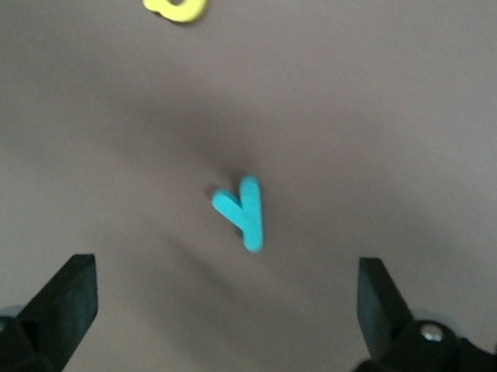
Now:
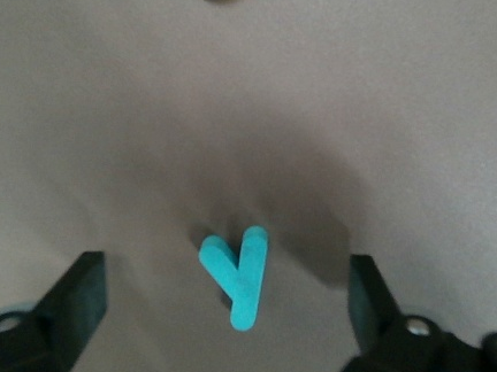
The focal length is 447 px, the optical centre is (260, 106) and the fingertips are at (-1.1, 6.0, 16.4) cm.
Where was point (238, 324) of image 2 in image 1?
[251, 247]
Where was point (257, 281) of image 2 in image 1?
[257, 215]
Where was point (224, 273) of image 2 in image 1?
[233, 213]
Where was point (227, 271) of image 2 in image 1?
[235, 211]
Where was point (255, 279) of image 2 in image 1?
[255, 214]
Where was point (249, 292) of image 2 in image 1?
[253, 223]
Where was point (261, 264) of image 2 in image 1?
[258, 202]
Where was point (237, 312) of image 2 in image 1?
[248, 239]
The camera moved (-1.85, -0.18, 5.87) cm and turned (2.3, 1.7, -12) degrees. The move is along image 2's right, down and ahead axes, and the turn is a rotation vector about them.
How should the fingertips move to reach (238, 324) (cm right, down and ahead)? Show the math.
Match in image 1: (251, 247)
Lens distortion: small
Corrected for the turn = (251, 247) rotated by (-2.3, -1.7, 12) degrees = (206, 261)
Parallax in y = 261 − 324 = -63 px
Pixels from centre = 261 − 106 = 155 px
Depth = (focal length × move down − pixels from centre × move ahead) ÷ parallax = (447 × (-0.18) − 155 × 5.87) ÷ (-63) = (-80.46 − 909.85) ÷ (-63) = -990.31 ÷ (-63) = 15.7 cm
Right of the camera = (x − centre x) × depth ÷ focal length = (238 − 260) × 15.7 ÷ 447 = -0.8 cm
Down from the camera = (y − centre y) × depth ÷ focal length = (324 − 106) × 15.7 ÷ 447 = 7.7 cm
From the fingertips = (right, down, depth) − fingertips = (-0.8, 7.7, 15.7) − (-1.1, 6.0, 16.4) = (0.3, 1.7, -0.7) cm
Between the fingers? maybe
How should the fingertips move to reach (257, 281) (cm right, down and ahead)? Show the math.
Match in image 1: (257, 215)
Lens distortion: small
Corrected for the turn = (257, 215) rotated by (-2.3, -1.7, 12) degrees = (219, 230)
Parallax in y = 230 − 281 = -51 px
Pixels from centre = 230 − 106 = 124 px
Depth = (focal length × move down − pixels from centre × move ahead) ÷ parallax = (447 × (-0.18) − 124 × 5.87) ÷ (-51) = (-80.46 − 727.88) ÷ (-51) = -808.34 ÷ (-51) = 15.8 cm
Right of the camera = (x − centre x) × depth ÷ focal length = (257 − 260) × 15.8 ÷ 447 = -0.1 cm
Down from the camera = (y − centre y) × depth ÷ focal length = (281 − 106) × 15.8 ÷ 447 = 6.2 cm
From the fingertips = (right, down, depth) − fingertips = (-0.1, 6.2, 15.8) − (-1.1, 6.0, 16.4) = (1.0, 0.2, -0.6) cm
Between the fingers? yes
